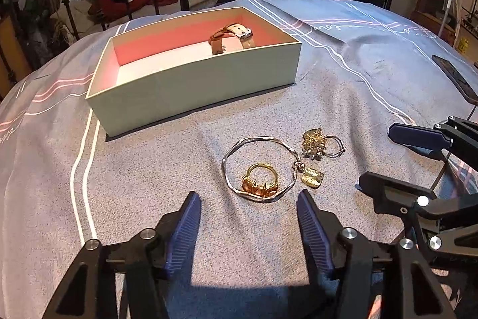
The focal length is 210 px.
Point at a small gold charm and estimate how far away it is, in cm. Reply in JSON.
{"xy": [312, 177], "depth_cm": 13.5}
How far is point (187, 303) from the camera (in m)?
0.079
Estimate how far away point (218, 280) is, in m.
0.090
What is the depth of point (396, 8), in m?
1.777
